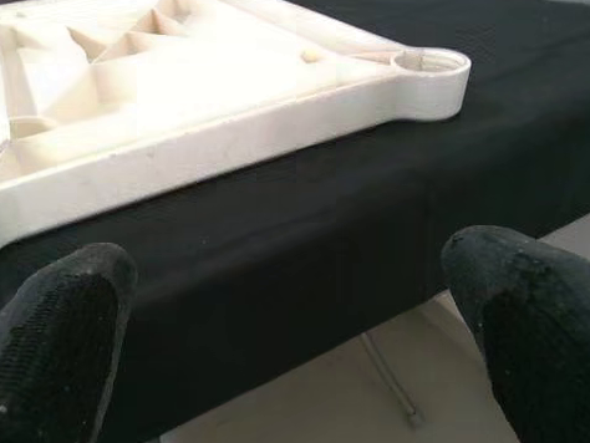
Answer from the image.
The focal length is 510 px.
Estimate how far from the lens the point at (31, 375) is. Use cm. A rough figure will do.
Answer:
It's about 6 cm away.
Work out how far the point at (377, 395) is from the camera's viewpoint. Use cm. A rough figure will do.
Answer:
Roughly 87 cm.
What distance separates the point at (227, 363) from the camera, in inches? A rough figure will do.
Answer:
Looks like 10 in.
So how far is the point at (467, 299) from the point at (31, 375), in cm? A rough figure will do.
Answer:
Somewhere around 7 cm.
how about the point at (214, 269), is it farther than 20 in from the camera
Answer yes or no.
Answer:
no
